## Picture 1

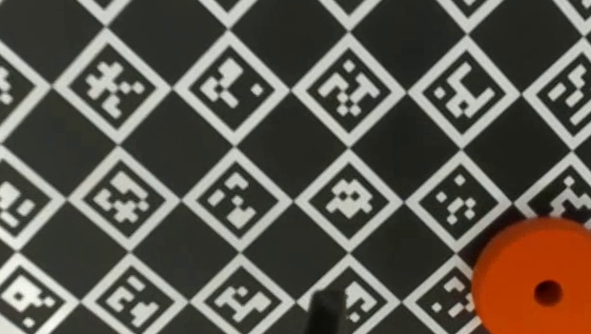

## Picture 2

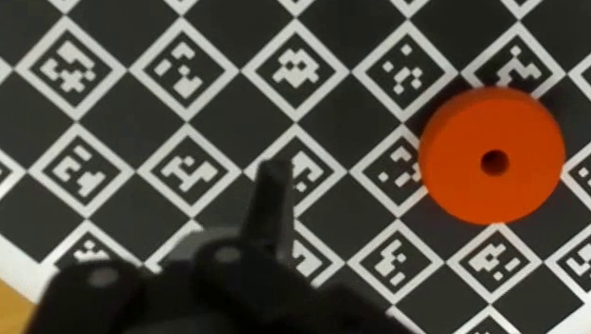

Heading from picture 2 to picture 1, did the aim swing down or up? Up
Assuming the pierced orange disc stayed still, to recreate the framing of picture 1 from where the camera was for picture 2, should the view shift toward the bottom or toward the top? Toward the top
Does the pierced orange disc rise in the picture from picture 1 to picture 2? Yes
